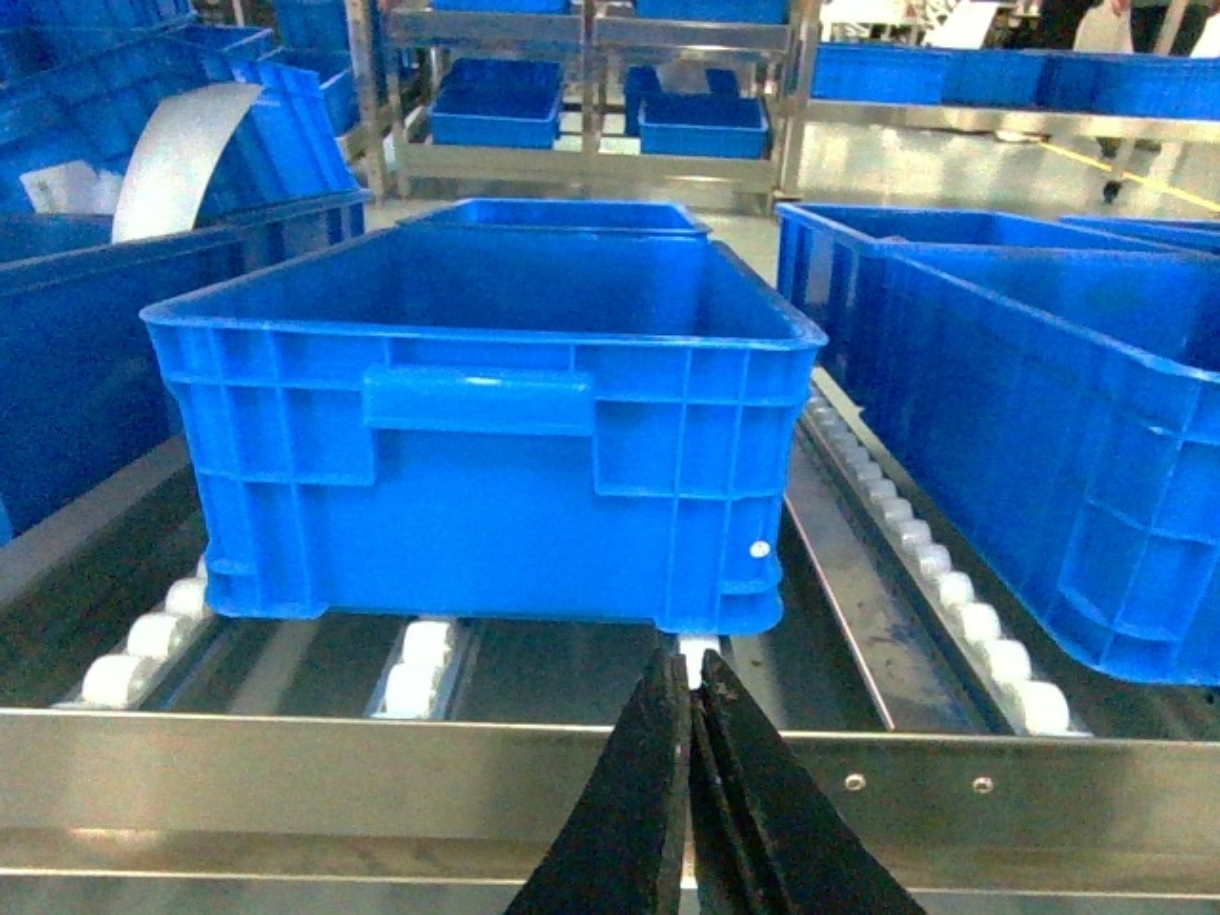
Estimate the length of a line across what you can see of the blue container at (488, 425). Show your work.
Actual size ≈ 29.1 cm
Edge pixels: (184, 415), (790, 435)
Size in pixels = √((790 - 184)² + (435 - 415)²) = 606 px
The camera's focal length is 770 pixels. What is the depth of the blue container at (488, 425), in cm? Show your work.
Distance from the camera = focal length · actual size / size in pixels = 770 · 29.1 / 606 = 37.0 cm
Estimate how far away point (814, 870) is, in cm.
6.6
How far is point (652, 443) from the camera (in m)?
0.368
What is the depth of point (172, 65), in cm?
72.6
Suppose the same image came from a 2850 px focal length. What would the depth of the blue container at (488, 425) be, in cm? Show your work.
Distance from the camera = focal length · actual size / size in pixels = 2850 · 29.1 / 606 = 136.9 cm
